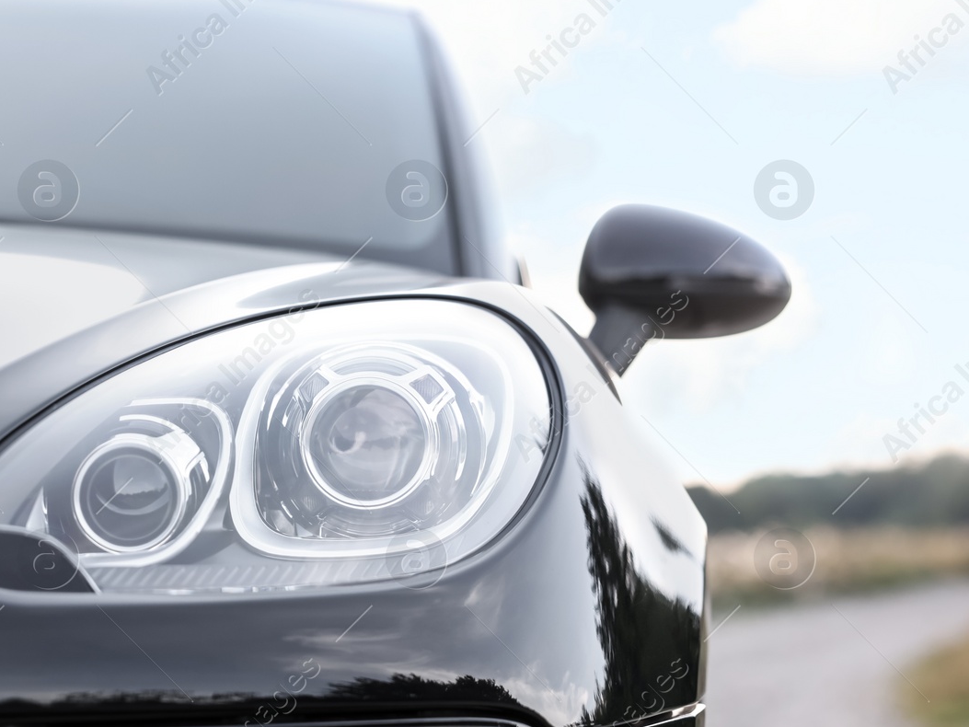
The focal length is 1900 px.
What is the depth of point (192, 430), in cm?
160.1
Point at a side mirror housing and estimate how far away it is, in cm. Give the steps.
Position in the image: (674, 281)
Edges: (581, 281), (789, 279)
Size in pixels = √((789 − 581)² + (281 − 279)²) = 208 px
Actual size ≈ 24.3 cm
Depth = focal length × actual size / size in pixels = 1900 × 24.3 / 208 = 222.0 cm
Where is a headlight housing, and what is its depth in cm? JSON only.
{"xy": [274, 458], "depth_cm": 159.0}
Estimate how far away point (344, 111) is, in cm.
243.1
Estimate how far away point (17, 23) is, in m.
2.659
